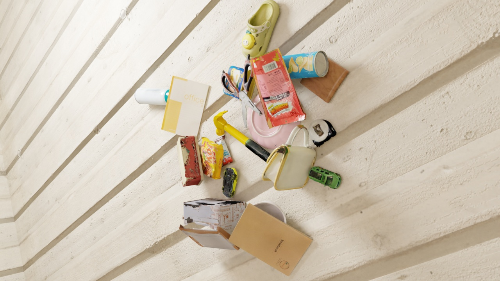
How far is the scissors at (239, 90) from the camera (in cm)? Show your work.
Edge pixels: (233, 66), (246, 126)
Actual span across the line of sight: about 18.8 cm
Apparent span = sqrt((246 - 233)^2 + (126 - 66)^2) = 61 px
Focal length: about 360 px
Depth = focal length * actual span / apparent span = 360 * 18.8 / 61 = 111.0 cm
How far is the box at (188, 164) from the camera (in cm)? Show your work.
Edge pixels: (186, 136), (193, 185)
Actual span across the line of sight: about 17.2 cm
Apparent span = sqrt((193 - 186)^2 + (185 - 136)^2) = 49 px
Depth = focal length * actual span / apparent span = 360 * 17.2 / 49 = 126.4 cm
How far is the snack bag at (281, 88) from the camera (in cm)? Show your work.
Edge pixels: (260, 55), (288, 123)
Actual span across the line of sight: about 20.3 cm
Apparent span = sqrt((288 - 260)^2 + (123 - 55)^2) = 74 px
Depth = focal length * actual span / apparent span = 360 * 20.3 / 74 = 98.8 cm
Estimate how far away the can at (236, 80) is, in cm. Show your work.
Edge pixels: (221, 82), (254, 82)
Actual span across the line of sight: about 10.8 cm
Apparent span = 254 - 221 = 33 px
Depth = focal length * actual span / apparent span = 360 * 10.8 / 33 = 117.8 cm
